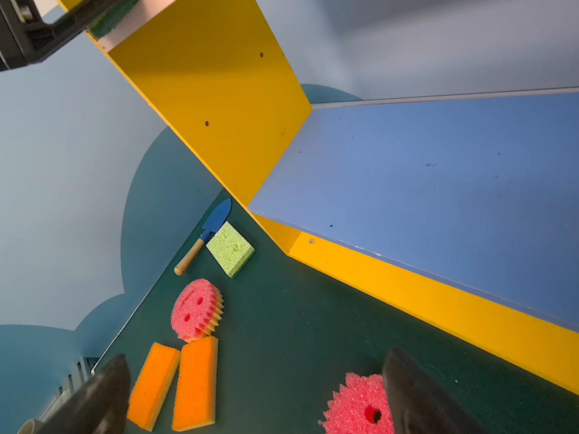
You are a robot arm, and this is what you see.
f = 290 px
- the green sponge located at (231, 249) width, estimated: 7.1 centimetres.
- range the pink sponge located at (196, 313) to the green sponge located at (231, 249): 13.5 centimetres.
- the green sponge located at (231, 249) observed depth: 60.8 centimetres.
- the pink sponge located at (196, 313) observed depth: 53.5 centimetres.
